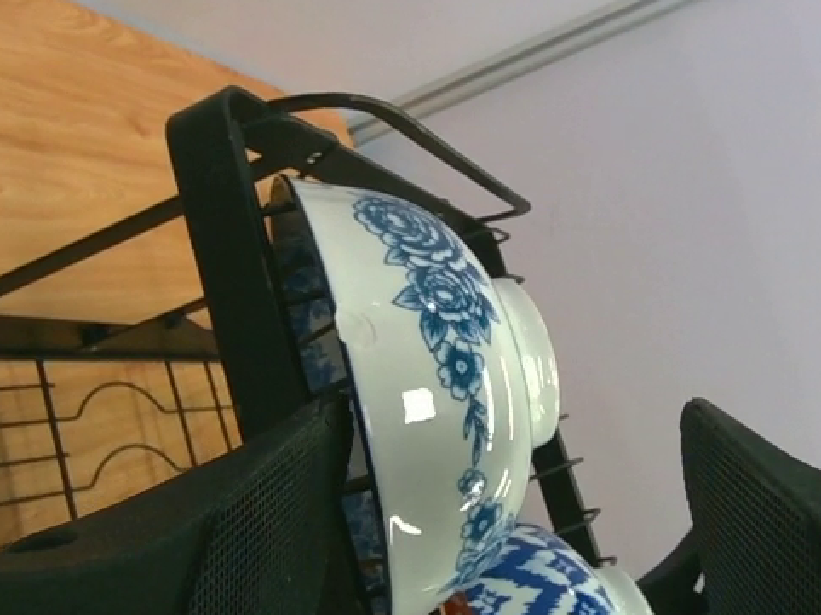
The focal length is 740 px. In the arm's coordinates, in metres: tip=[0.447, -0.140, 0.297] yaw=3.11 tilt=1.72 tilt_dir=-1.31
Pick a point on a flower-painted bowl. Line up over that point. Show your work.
Flower-painted bowl: pixel (409, 304)
Spot straight below the gripper: (481, 413)
Offset right in the picture ≈ -0.025 m
Offset up in the picture ≈ 0.009 m
Picture right, in the arm's axes = (cos(yaw), sin(yaw)) = (cos(3.11), sin(3.11)) = (-1.000, 0.032)
Picture up, in the arm's axes = (-sin(yaw), cos(yaw)) = (-0.032, -1.000)
Move = offset right × picture right + offset up × picture up = -0.025 × (-1.000, 0.032) + 0.009 × (-0.032, -1.000) = (0.025, -0.010) m
Goal = tip + move = (0.447, -0.140) + (0.025, -0.010) = (0.472, -0.150) m
Distance to move = √(0.025² + (-0.010)²) = 0.027 m
Lined up already (within 0.02 m)? 0.027 ≥ 0.02, so no
